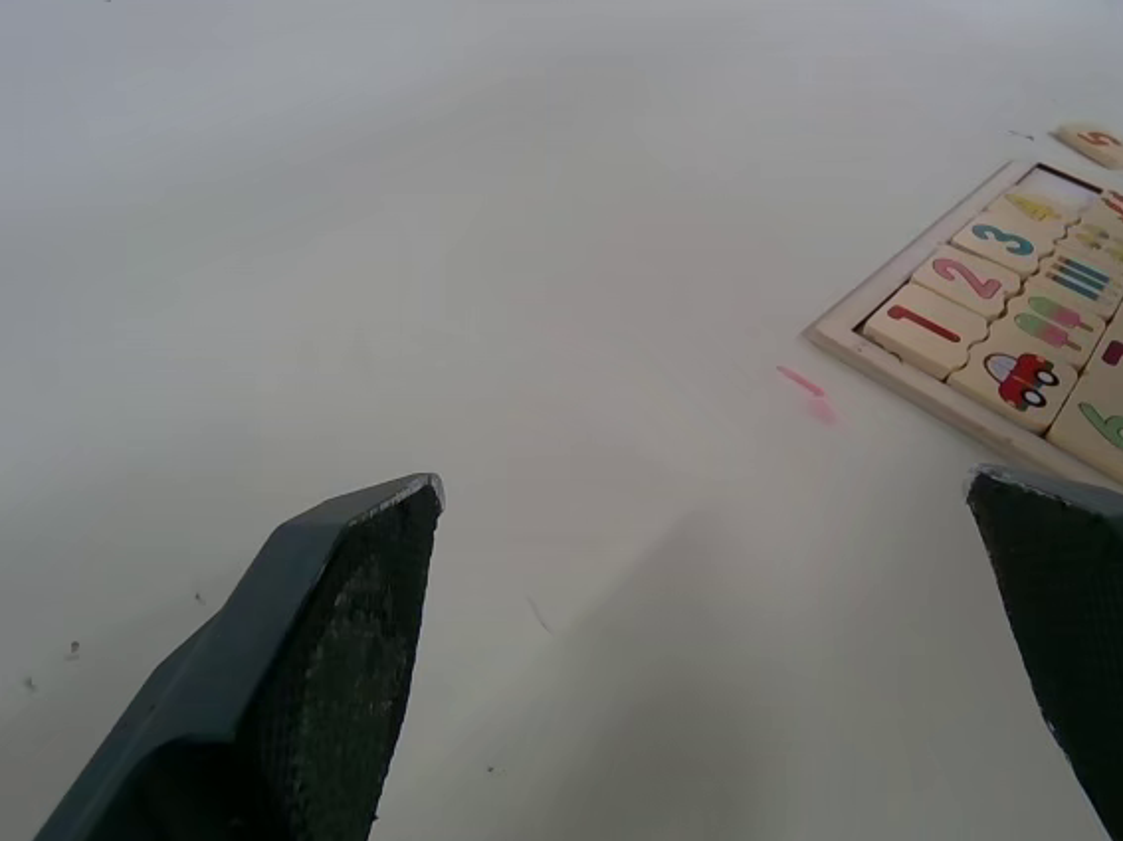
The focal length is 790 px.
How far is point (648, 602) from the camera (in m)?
0.149
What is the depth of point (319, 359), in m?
0.180
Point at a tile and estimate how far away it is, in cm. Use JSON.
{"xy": [931, 331], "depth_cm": 22.7}
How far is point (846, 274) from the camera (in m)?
0.246
